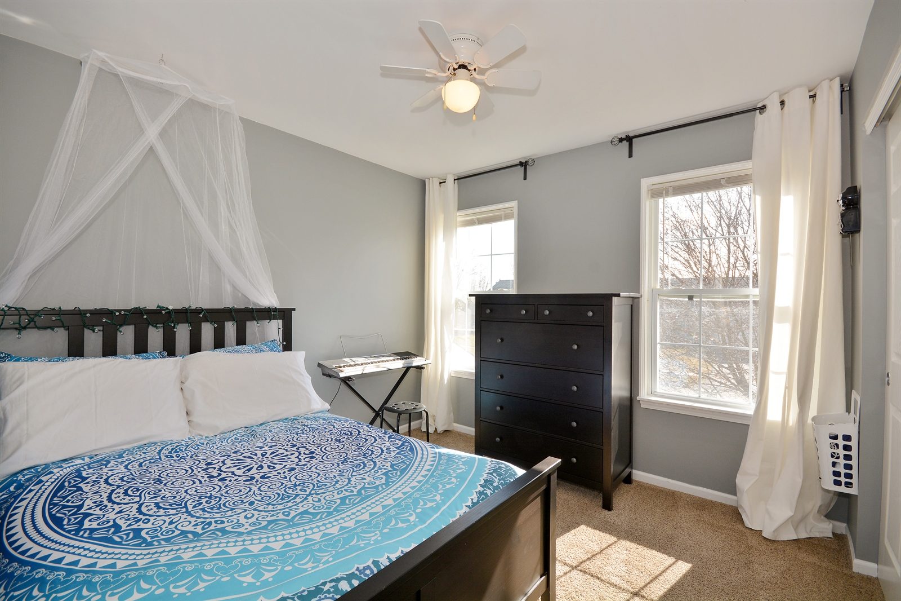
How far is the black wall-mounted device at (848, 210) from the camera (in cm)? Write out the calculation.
Endpoints: (849, 186), (850, 234)
Real size: about 23.2 cm
Size in the image = sqrt((850 - 849)^2 + (234 - 186)^2) = 48 px
Focal length: about 420 px
Depth = focal length * real size / size in the image = 420 * 23.2 / 48 = 203.0 cm
